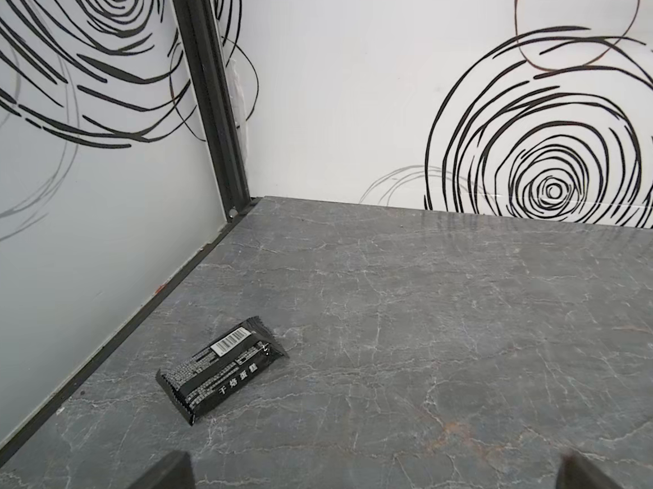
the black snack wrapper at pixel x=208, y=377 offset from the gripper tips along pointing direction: 14 cm
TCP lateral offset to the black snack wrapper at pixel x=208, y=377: Left by 11 cm
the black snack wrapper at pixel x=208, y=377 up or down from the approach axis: Down
